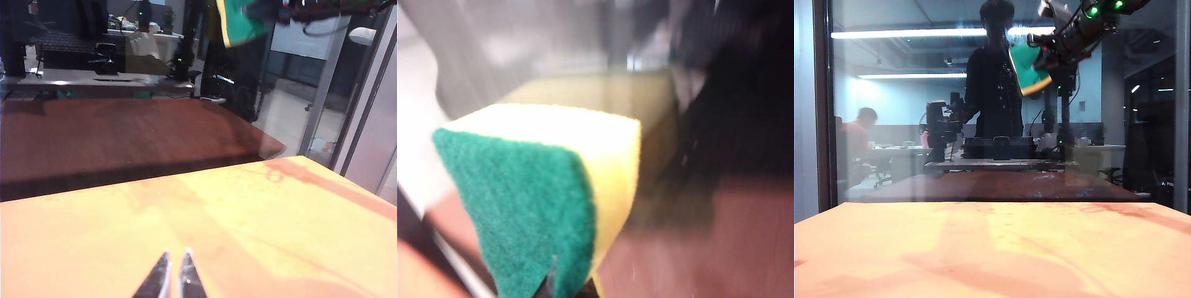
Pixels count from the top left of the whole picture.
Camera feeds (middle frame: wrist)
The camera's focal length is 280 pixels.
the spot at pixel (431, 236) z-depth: 19.3 inches
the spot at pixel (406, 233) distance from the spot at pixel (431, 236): 2.0 inches
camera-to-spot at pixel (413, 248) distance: 18.6 inches
